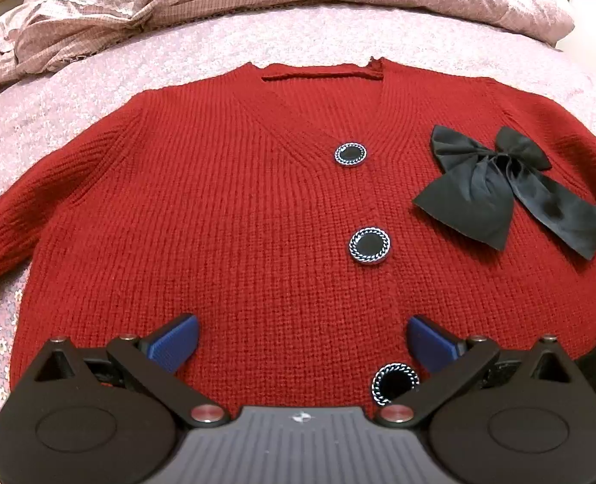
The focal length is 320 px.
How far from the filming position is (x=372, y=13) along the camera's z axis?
1.545 feet

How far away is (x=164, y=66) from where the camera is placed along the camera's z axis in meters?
0.352

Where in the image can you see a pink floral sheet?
(24, 116)

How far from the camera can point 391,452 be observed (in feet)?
0.156

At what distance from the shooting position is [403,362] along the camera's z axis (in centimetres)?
12.8

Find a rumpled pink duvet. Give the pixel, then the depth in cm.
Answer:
[101,25], 40.3 cm

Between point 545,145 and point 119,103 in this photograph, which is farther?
point 119,103

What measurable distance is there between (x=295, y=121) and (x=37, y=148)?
287 mm

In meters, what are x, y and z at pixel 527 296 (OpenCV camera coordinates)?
(0.129, 0.031, 0.146)

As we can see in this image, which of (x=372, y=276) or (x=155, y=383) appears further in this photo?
(x=372, y=276)

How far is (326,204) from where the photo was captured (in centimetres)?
18.4

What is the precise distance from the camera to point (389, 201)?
185 millimetres

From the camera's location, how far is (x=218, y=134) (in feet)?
0.749

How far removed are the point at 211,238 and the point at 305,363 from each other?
0.273ft

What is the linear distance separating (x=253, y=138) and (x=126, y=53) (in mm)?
389

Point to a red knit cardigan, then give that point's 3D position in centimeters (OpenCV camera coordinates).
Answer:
(235,214), at (-3.5, -1.6, 18.0)

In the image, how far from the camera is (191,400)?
0.209ft

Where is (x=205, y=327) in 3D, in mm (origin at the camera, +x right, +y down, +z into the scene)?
(-43, 40, 141)

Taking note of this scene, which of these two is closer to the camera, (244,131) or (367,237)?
(367,237)

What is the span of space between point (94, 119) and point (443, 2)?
668 millimetres

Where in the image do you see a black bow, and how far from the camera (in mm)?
(497, 180), 192 mm
